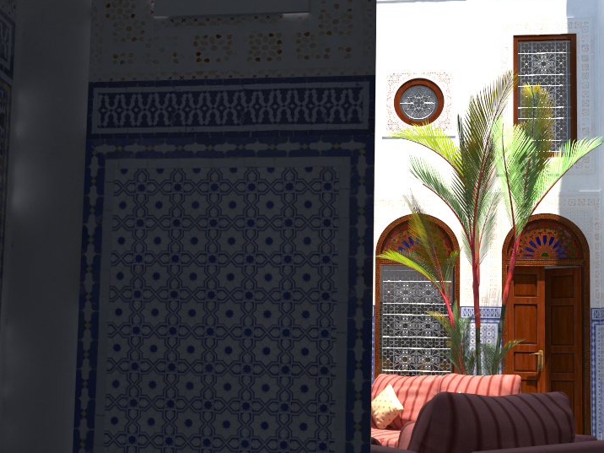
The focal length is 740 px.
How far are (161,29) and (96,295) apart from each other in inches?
17.7

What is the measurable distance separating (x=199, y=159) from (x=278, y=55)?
0.69 feet

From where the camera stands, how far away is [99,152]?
1.23 meters

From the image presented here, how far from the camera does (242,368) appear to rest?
114 centimetres

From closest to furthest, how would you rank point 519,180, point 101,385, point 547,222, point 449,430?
point 101,385 < point 449,430 < point 519,180 < point 547,222

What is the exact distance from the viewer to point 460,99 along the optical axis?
5963 millimetres

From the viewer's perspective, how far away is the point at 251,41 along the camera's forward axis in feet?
4.05

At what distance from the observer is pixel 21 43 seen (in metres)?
1.29

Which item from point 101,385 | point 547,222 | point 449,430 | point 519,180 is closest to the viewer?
point 101,385

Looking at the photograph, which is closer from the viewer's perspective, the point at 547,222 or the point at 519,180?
the point at 519,180

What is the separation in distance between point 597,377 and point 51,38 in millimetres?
5144

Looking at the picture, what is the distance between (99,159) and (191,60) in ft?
0.73

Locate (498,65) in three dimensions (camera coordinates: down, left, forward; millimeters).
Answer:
(-1244, -1528, 5977)

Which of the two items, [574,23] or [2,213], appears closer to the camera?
[2,213]

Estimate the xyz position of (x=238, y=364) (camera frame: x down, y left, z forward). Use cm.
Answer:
(22, 10, 114)

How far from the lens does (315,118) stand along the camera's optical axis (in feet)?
3.94

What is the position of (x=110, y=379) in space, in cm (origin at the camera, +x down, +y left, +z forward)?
(24, 31, 116)

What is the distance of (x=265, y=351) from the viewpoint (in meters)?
1.14

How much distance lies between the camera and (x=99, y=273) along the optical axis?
119cm

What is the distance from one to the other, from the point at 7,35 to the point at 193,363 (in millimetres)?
625

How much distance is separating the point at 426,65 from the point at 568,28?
111 centimetres

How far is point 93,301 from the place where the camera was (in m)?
1.18

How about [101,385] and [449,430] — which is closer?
[101,385]
